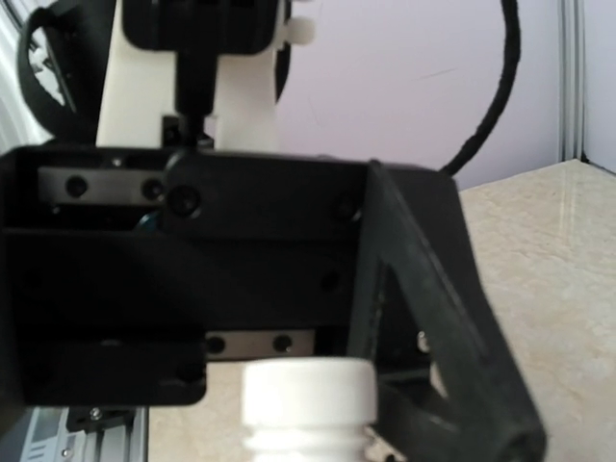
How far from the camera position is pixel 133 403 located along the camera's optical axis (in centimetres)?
11.9

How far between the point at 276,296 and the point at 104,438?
382 millimetres

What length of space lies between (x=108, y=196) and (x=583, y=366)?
422 mm

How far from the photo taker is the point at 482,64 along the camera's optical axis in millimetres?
716

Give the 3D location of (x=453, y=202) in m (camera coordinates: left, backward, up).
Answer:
(-0.034, -0.110, 0.007)

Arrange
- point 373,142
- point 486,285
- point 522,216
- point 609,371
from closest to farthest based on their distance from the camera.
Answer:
point 609,371 → point 486,285 → point 522,216 → point 373,142

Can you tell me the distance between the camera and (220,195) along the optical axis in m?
0.11

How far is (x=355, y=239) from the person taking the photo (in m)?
0.13

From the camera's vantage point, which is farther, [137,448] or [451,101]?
[451,101]

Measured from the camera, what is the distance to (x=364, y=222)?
4.83 inches

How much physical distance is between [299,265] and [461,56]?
0.68 m

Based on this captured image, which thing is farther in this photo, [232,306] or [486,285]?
[486,285]

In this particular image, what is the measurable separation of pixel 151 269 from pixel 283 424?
56mm

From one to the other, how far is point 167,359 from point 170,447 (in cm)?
33.3

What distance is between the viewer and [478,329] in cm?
7.6

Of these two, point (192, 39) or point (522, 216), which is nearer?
point (192, 39)

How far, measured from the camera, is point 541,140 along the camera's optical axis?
31.65 inches

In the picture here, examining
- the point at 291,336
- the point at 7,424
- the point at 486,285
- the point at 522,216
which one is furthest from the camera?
the point at 522,216

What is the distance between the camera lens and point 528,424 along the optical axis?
0.06m

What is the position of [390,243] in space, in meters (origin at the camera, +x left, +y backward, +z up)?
(-0.019, -0.107, -0.003)

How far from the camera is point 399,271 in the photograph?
102 mm

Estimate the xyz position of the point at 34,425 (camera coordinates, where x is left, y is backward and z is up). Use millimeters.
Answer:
(273, -442, -198)

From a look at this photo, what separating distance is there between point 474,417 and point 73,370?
0.09 m
